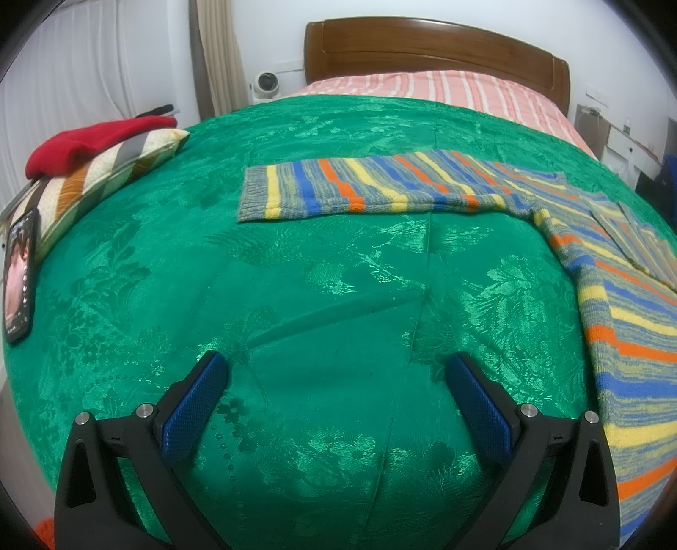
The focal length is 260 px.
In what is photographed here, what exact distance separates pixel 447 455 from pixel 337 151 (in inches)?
11.44

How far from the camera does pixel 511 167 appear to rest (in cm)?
27.8

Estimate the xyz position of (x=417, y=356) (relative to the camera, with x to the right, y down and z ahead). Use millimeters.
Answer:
(31, 30, 96)

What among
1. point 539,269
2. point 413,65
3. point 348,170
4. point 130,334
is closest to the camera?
point 130,334

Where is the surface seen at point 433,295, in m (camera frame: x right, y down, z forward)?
(0.045, 0.007, 0.117)

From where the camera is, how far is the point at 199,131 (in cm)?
48.1

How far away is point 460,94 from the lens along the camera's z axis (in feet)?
3.216

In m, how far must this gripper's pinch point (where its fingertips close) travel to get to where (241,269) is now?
0.066

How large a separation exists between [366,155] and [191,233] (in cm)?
19.4

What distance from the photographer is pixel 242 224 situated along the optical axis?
167 mm

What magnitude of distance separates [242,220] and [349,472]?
0.530 ft

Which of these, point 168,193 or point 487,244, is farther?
point 168,193

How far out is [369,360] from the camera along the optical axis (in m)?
0.095

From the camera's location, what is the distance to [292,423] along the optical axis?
0.079m

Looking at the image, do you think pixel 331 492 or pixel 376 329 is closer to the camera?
pixel 331 492

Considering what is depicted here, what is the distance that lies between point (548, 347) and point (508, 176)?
0.244 metres

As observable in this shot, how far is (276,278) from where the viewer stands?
0.421 ft

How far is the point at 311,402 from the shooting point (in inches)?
3.33

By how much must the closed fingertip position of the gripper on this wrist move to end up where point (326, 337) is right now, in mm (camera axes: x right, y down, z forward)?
(-5, -11, -27)

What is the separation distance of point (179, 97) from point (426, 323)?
2.371 meters

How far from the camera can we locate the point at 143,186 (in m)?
0.261

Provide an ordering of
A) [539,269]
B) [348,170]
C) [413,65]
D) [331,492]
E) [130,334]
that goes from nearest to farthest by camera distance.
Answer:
[331,492]
[130,334]
[539,269]
[348,170]
[413,65]

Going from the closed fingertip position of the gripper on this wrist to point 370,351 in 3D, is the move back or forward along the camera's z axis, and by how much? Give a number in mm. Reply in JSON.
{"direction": "back", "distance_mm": 32}

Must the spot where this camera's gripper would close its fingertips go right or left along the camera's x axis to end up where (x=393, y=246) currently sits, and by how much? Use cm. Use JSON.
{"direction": "right", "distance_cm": 3.2}

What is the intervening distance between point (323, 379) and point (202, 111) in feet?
7.920

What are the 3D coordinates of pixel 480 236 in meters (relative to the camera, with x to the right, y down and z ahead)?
(0.095, -0.029, 0.153)

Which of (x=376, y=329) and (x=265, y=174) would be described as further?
(x=265, y=174)
